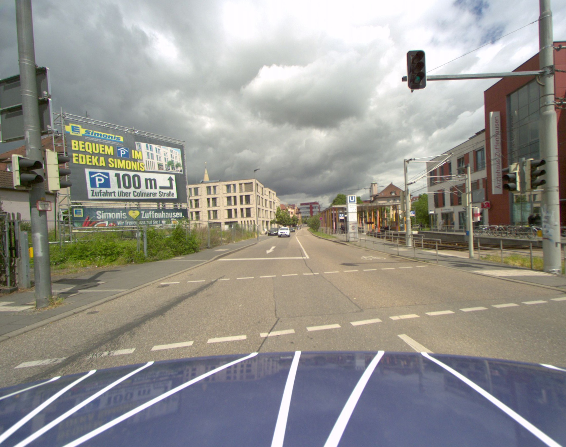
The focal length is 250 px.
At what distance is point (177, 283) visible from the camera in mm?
7799

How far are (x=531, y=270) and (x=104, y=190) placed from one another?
19.1 m

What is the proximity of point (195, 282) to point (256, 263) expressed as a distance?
12.7 feet

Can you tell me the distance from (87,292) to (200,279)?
2.85m

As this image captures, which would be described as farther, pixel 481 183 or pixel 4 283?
pixel 481 183

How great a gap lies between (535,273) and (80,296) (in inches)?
509

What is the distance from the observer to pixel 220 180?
69.5 m

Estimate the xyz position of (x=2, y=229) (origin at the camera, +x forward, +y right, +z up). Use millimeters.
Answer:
(6507, -6878, -164)

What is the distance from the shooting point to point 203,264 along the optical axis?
11.2 m

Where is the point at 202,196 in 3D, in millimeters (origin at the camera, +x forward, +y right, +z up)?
(69694, -22026, 7404)

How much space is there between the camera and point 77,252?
11679 mm

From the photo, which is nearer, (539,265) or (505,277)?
(505,277)

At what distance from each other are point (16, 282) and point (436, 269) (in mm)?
12633

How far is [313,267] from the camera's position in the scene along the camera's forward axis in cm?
983

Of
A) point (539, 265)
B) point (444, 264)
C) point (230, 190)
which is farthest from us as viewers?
point (230, 190)

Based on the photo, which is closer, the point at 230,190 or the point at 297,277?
the point at 297,277

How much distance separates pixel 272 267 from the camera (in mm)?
10136

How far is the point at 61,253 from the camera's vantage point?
485 inches

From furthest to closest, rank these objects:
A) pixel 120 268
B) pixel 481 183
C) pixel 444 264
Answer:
pixel 481 183 > pixel 120 268 > pixel 444 264

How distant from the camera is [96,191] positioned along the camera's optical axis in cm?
1374

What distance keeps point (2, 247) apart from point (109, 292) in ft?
8.41

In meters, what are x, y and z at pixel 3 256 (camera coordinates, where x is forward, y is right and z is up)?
(6.58, -6.93, -0.82)

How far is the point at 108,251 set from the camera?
467 inches
